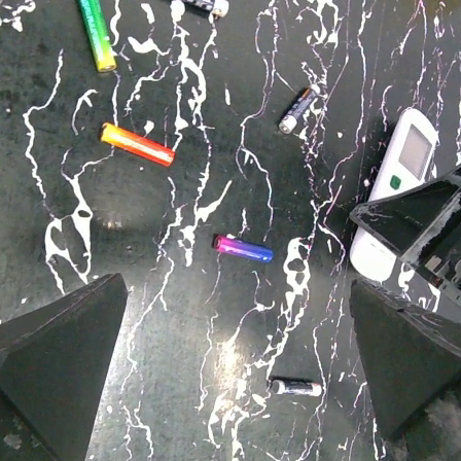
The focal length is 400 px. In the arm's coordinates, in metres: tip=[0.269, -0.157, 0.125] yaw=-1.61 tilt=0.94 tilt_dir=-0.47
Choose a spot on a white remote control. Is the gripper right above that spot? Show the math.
White remote control: at (414, 141)
Going straight down, the gripper lands at: (143, 255)
Error right in the image ≈ 0.227 m
Error up in the image ≈ 0.092 m
Image right, in the arm's axes = (cos(yaw), sin(yaw)) = (cos(-1.61), sin(-1.61)) = (-0.039, -0.999)
Image up, in the arm's axes = (-sin(yaw), cos(yaw)) = (0.999, -0.039)
Move = error right × image right + error up × image up = 0.227 × (-0.039, -0.999) + 0.092 × (0.999, -0.039) = (0.083, -0.230) m
New position = tip + move = (0.269, -0.157) + (0.083, -0.230) = (0.352, -0.387) m
Distance to move = √(0.083² + (-0.230)²) = 0.245 m
Lined up (within 0.02 m)? 0.245 ≥ 0.02, so no
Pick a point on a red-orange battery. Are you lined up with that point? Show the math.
Red-orange battery: at (118, 137)
Going straight down, the gripper lands at: (143, 255)
Error right in the image ≈ -0.018 m
Error up in the image ≈ 0.070 m
Image right, in the arm's axes = (cos(yaw), sin(yaw)) = (cos(-1.61), sin(-1.61)) = (-0.039, -0.999)
Image up, in the arm's axes = (-sin(yaw), cos(yaw)) = (0.999, -0.039)
Move = error right × image right + error up × image up = -0.018 × (-0.039, -0.999) + 0.070 × (0.999, -0.039) = (0.071, 0.015) m
New position = tip + move = (0.269, -0.157) + (0.071, 0.015) = (0.340, -0.142) m
Distance to move = √(0.071² + 0.015²) = 0.073 m
Lined up (within 0.02 m)? 0.073 ≥ 0.02, so no
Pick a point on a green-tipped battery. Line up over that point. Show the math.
Green-tipped battery: at (89, 0)
Going straight down, the gripper lands at: (143, 255)
Error right in the image ≈ -0.035 m
Error up in the image ≈ 0.142 m
Image right, in the arm's axes = (cos(yaw), sin(yaw)) = (cos(-1.61), sin(-1.61)) = (-0.039, -0.999)
Image up, in the arm's axes = (-sin(yaw), cos(yaw)) = (0.999, -0.039)
Move = error right × image right + error up × image up = -0.035 × (-0.039, -0.999) + 0.142 × (0.999, -0.039) = (0.143, 0.029) m
New position = tip + move = (0.269, -0.157) + (0.143, 0.029) = (0.412, -0.128) m
Distance to move = √(0.143² + 0.029²) = 0.146 m
Lined up already (within 0.02 m)? 0.146 ≥ 0.02, so no
